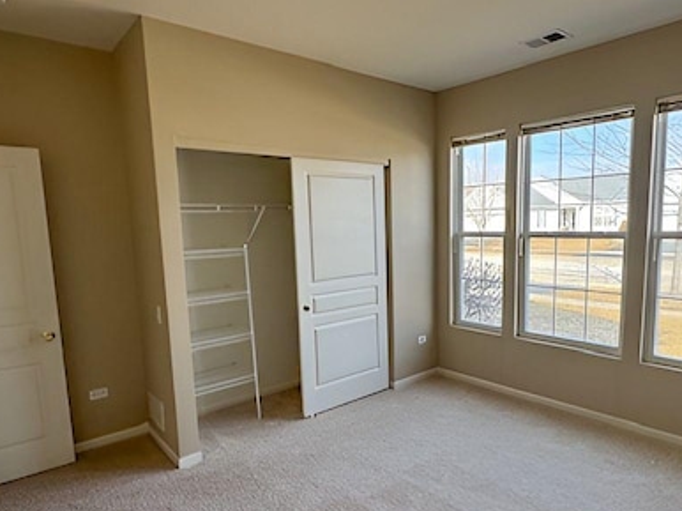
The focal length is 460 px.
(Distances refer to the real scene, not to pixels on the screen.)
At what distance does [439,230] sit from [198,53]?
2568 mm

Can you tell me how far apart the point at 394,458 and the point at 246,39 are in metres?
2.99

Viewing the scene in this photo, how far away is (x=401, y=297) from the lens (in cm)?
428

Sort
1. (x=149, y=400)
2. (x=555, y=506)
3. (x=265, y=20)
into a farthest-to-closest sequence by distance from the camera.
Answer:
(x=149, y=400)
(x=265, y=20)
(x=555, y=506)

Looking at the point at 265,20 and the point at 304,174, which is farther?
the point at 304,174

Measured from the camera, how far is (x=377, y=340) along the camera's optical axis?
13.5 feet

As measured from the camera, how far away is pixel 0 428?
3.01 meters

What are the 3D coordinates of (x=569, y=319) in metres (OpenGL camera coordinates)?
(1.88, -0.53, -3.52)

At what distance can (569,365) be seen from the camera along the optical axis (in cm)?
347

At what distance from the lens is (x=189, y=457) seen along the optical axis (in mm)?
3069

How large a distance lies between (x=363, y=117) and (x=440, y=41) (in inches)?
36.3

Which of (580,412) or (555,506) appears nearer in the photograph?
(555,506)

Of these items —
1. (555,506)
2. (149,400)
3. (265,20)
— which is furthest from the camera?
(149,400)

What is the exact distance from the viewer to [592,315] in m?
3.37

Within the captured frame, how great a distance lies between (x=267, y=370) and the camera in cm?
427

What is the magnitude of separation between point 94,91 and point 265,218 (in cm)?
152

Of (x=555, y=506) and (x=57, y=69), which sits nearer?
(x=555, y=506)

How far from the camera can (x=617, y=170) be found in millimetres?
3194

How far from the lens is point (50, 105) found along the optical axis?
3.25 m

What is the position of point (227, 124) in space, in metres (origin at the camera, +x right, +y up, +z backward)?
(-0.74, 0.86, -3.21)

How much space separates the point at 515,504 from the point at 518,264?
2025 mm

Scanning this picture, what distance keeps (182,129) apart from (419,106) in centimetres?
225

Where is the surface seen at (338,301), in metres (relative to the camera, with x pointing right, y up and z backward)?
(0.00, -0.40, -3.87)
